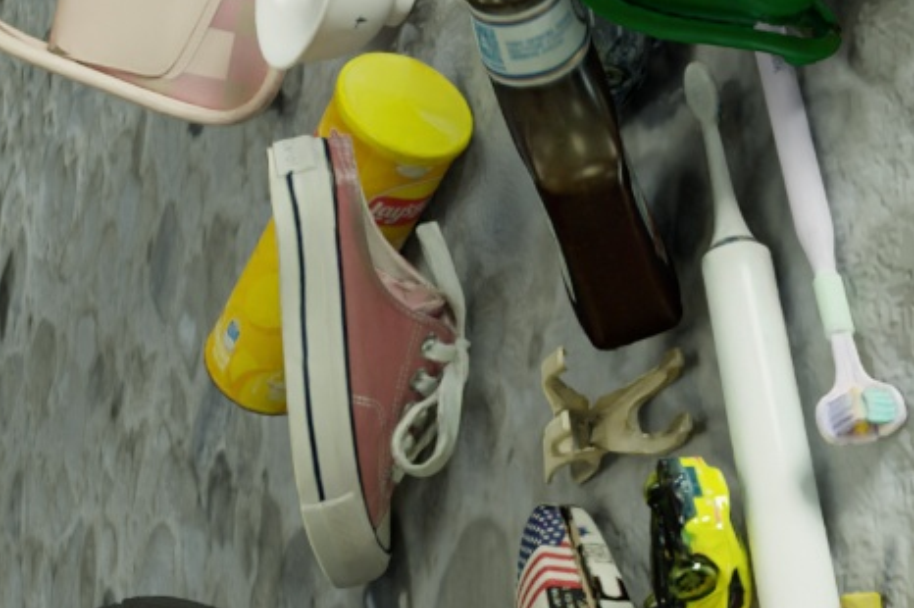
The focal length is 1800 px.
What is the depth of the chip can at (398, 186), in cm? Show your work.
Edge pixels: (424, 61), (252, 412)
True size across the view: about 20.4 cm
Size in pixels = sqrt((424 - 252)^2 + (412 - 61)^2) = 391 px
Distance from the camera = focal length * true size / size in pixels = 1800 * 20.4 / 391 = 93.9 cm
